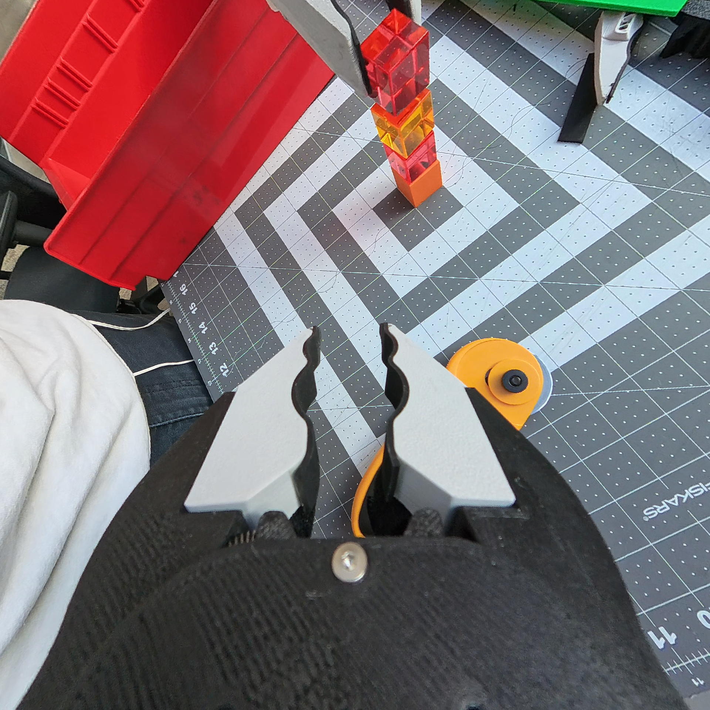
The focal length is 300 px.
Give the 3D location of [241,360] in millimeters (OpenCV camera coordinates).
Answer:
(-104, 5, 272)

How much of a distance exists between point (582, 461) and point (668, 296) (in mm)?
109

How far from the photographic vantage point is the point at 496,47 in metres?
0.224

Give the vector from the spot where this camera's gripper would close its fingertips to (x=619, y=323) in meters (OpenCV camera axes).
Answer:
(0.162, -0.006, 0.027)

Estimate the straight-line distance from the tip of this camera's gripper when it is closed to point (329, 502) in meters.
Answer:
0.149

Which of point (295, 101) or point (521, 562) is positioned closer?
point (521, 562)

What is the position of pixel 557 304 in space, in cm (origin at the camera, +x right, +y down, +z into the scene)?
(13.1, -3.3, 19.3)

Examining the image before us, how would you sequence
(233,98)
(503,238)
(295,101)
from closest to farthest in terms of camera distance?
1. (503,238)
2. (233,98)
3. (295,101)

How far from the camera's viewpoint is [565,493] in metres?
0.065

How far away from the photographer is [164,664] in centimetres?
4.0

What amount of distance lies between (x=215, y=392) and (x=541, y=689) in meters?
0.285

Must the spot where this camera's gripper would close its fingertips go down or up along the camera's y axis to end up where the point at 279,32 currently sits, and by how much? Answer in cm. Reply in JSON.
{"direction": "up", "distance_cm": 22.2}

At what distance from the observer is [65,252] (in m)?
0.227

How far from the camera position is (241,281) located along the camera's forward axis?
28.2cm

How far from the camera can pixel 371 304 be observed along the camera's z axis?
23.6cm

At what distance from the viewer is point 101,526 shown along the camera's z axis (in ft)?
0.627

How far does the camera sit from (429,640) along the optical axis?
0.042 m

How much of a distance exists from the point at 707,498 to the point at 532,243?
17.2cm

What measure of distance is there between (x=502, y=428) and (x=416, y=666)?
56mm

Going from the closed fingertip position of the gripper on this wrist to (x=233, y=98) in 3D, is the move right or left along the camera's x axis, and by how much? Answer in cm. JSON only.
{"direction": "left", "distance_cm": 9.2}

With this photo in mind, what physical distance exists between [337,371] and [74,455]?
174 millimetres

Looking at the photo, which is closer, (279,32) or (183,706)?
(183,706)

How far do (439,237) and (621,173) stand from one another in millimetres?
114

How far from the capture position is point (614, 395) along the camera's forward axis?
0.178 metres

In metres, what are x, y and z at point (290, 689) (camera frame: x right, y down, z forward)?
(-0.008, 0.043, 0.038)

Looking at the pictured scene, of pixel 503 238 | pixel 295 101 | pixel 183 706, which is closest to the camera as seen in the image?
pixel 183 706
